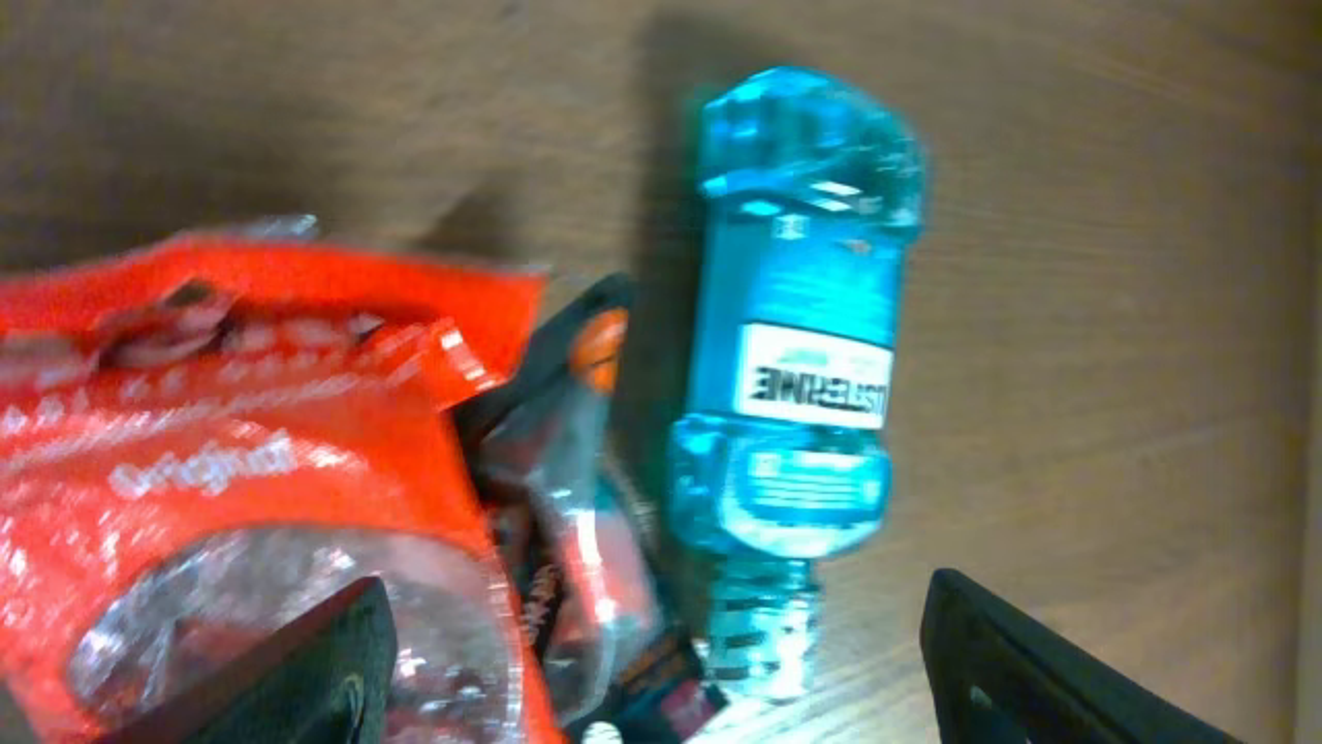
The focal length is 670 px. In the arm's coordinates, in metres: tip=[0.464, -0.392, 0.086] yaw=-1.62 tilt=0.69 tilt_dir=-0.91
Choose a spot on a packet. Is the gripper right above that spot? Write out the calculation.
Packet: at (232, 368)
Where the gripper would land: (516, 522)
Gap right in the picture ≈ -0.052 m
Gap up in the picture ≈ 0.033 m
Picture right, in the arm's axes = (cos(yaw), sin(yaw)) = (cos(-1.62), sin(-1.62)) = (-0.049, -0.999)
Picture up, in the arm's axes = (-sin(yaw), cos(yaw)) = (0.999, -0.049)
Move = gap right * picture right + gap up * picture up = -0.052 * (-0.049, -0.999) + 0.033 * (0.999, -0.049) = (0.036, 0.050) m
Goal = tip + move = (0.464, -0.392) + (0.036, 0.050) = (0.500, -0.342) m
Length of the move = sqrt(0.036^2 + 0.050^2) = 0.062 m
Lined up (within 0.02 m)? 0.062 >= 0.02, so no
